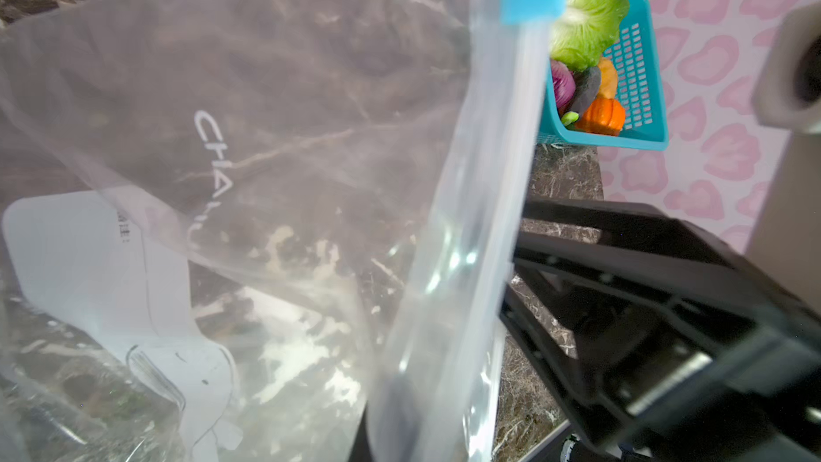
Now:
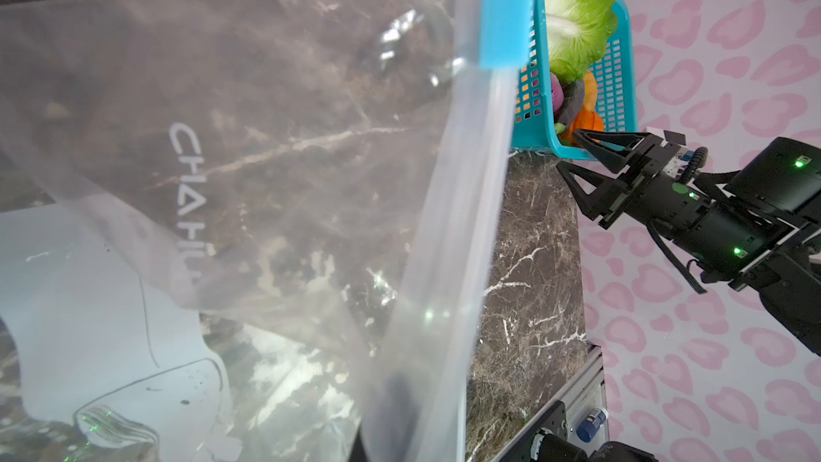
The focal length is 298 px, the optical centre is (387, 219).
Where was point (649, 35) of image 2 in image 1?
[673, 15]
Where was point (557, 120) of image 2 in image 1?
[567, 111]
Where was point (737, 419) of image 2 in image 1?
out of view
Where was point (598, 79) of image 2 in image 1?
[618, 65]
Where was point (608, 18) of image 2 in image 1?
[618, 1]
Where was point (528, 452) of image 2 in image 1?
[557, 458]
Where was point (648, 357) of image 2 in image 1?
hidden
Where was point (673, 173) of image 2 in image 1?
moved
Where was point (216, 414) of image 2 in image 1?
[229, 386]
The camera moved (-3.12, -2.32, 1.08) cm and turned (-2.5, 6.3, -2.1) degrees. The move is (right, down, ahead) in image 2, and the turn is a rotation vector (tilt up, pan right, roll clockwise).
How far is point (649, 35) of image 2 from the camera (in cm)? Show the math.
Match in image 1: (673, 15)
Lens distortion: small, but non-square pixels can throw off triangulation
Depth ≈ 57.2 cm
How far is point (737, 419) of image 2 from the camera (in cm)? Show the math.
Match in image 1: out of view, so can't triangulate
Depth ≈ 53.0 cm
